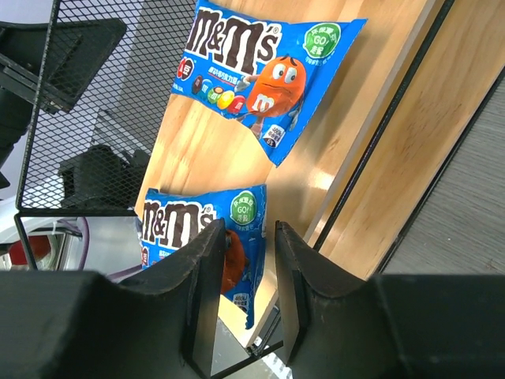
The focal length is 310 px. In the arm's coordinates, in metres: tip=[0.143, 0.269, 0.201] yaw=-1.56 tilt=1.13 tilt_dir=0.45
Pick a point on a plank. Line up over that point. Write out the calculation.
Plank: pixel (461, 65)
Going straight down, the gripper lands at: (247, 226)
Error right in the image ≈ 0.070 m
Error up in the image ≈ 0.121 m
Image right, in the arm's axes = (cos(yaw), sin(yaw)) = (cos(-1.56), sin(-1.56)) = (0.011, -1.000)
Image up, in the arm's axes = (-sin(yaw), cos(yaw)) = (1.000, 0.011)
Move = error right × image right + error up × image up = 0.070 × (0.011, -1.000) + 0.121 × (1.000, 0.011) = (0.122, -0.069) m
Goal = tip + move = (0.143, 0.269) + (0.122, -0.069) = (0.265, 0.200) m
Length of the move = √(0.122² + (-0.069)²) = 0.140 m
Lined up before moving (within 0.02 m)? 0.140 ≥ 0.02, so no
